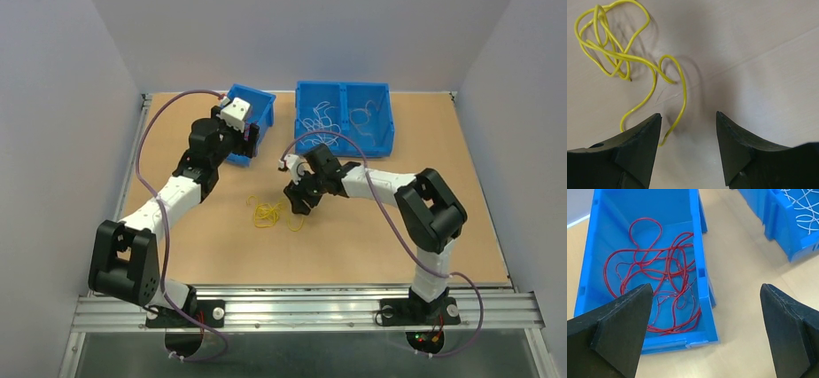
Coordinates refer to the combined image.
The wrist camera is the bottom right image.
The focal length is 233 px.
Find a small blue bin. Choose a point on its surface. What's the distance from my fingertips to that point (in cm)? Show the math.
Where the fingertips would meet: pixel (705, 287), depth ≈ 14.9 cm
Small blue bin: pixel (644, 189), depth ≈ 34.5 cm
Ahead = object depth − fingertip depth = 34.5 − 14.9 = 19.6 cm
Right of the fingertips ≈ -9.9 cm
Down from the fingertips ≈ -12.6 cm
Total distance = √(ahead² + right² + down²) = √(19.6² + (-9.9)² + (-12.6)²) = 25.3 cm
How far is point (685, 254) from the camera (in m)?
0.392
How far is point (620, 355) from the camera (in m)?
0.101
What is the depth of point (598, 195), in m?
0.327
